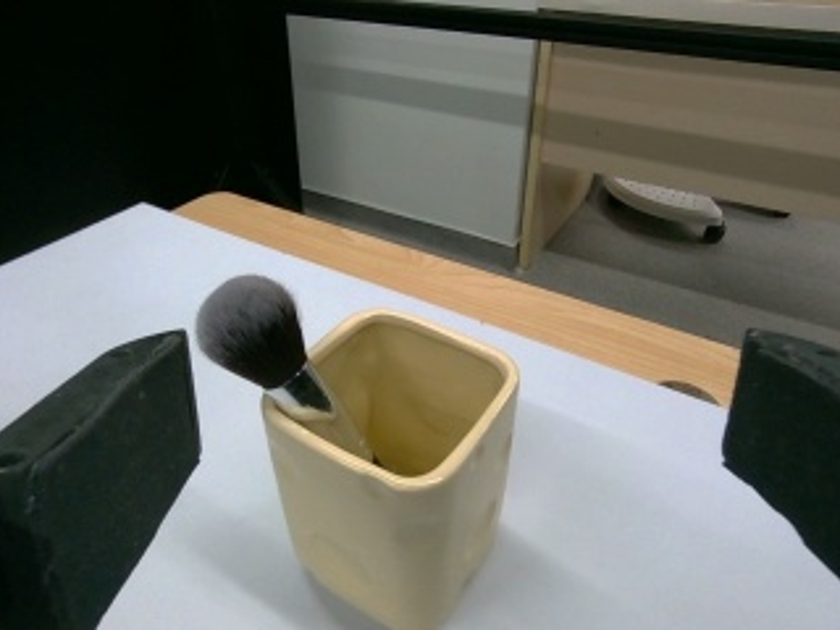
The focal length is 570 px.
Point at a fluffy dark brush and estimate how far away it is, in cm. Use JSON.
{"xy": [248, 321], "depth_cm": 18.4}
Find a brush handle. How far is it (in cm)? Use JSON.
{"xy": [305, 400], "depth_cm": 20.8}
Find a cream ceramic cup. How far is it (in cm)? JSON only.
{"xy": [395, 523], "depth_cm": 19.0}
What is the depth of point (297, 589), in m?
0.264
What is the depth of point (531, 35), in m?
0.993
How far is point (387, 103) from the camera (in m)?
1.556
